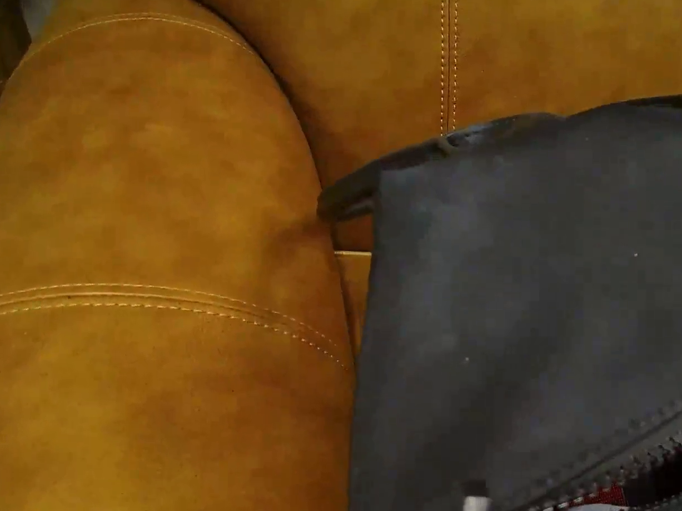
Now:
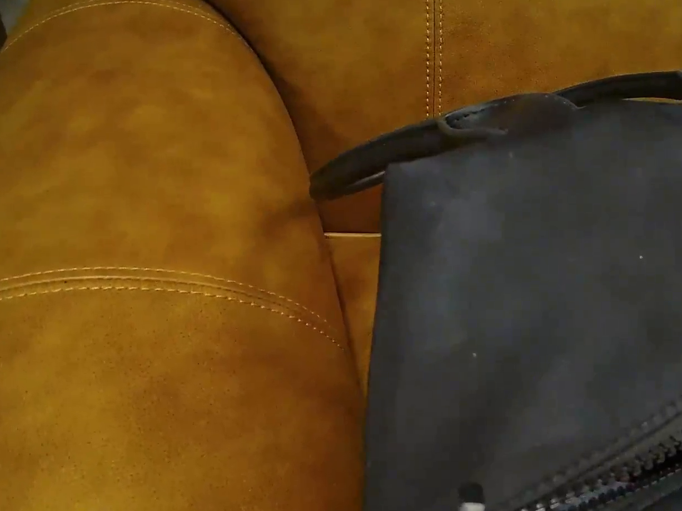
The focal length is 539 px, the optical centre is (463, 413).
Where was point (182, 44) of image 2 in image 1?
[198, 62]
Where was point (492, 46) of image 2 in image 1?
[507, 68]
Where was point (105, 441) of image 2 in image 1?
[99, 458]
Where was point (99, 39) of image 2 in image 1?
[115, 55]
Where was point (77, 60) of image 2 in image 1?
[93, 76]
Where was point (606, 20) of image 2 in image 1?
[623, 42]
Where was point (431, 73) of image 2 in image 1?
[445, 94]
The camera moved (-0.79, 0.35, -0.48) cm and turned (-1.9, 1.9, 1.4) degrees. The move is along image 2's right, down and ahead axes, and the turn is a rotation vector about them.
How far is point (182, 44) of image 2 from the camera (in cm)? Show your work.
Same point in image 1: (198, 62)
Lens distortion: too large to triangulate
Depth by eye ≈ 33.5 cm
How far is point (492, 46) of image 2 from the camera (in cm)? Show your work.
Same point in image 1: (507, 68)
Lens distortion: too large to triangulate
Depth by eye ≈ 41.9 cm
